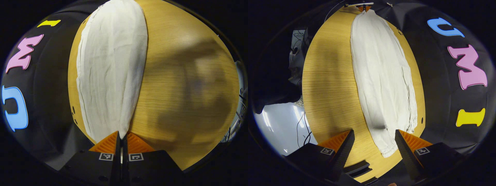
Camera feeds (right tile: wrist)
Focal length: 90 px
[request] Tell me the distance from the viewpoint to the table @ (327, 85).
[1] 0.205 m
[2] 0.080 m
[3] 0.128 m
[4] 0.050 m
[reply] [3] 0.128 m
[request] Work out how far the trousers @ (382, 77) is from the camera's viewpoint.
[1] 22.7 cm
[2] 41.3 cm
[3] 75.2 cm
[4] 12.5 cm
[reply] [1] 22.7 cm
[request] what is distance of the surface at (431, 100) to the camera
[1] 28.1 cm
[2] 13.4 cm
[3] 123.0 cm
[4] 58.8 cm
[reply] [4] 58.8 cm
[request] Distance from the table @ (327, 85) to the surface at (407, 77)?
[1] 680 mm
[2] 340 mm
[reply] [2] 340 mm
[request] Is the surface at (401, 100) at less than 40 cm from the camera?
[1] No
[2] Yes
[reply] [2] Yes
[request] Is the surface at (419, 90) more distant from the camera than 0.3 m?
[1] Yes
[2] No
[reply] [1] Yes
